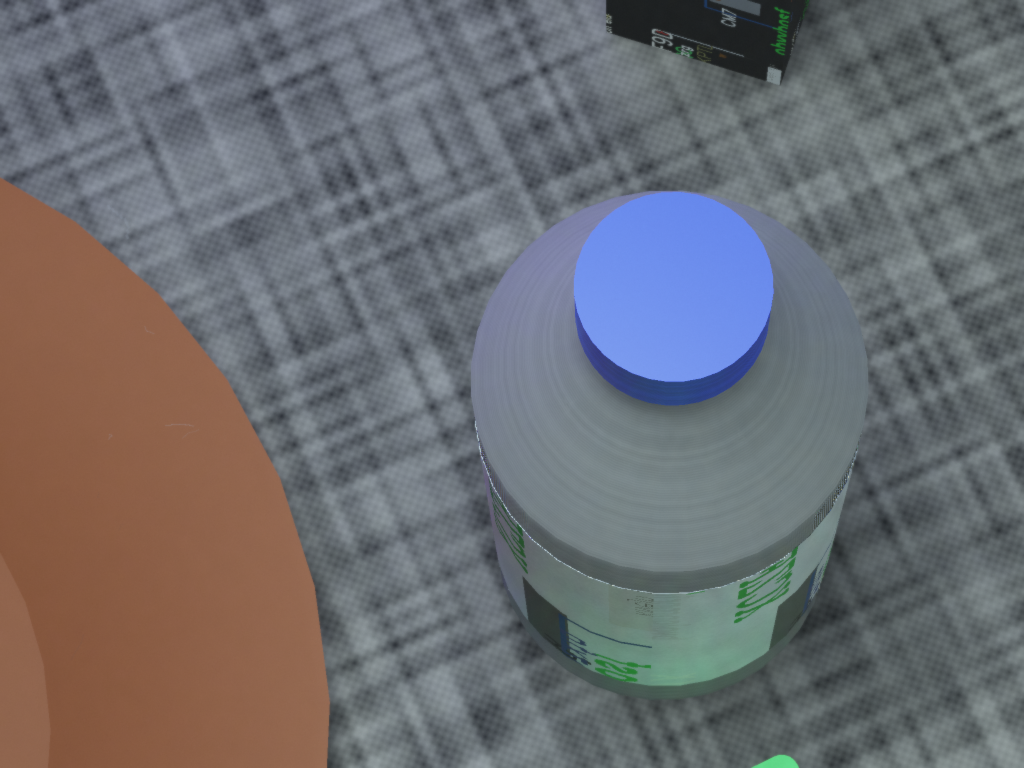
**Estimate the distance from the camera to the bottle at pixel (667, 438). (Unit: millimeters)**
approx. 501 mm

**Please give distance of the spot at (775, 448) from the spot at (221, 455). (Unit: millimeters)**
approx. 156 mm

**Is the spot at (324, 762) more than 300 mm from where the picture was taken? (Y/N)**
Y

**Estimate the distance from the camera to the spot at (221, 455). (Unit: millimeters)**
approx. 631 mm

